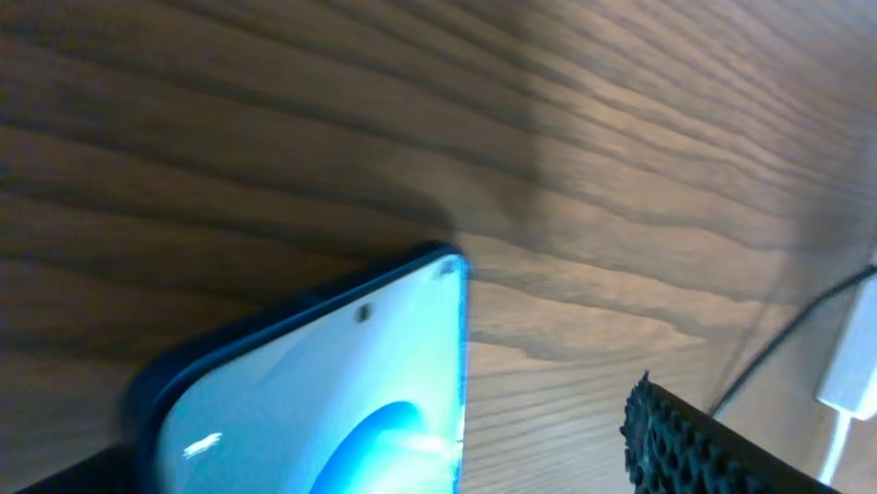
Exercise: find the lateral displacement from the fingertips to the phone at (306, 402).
left: 2.4 cm
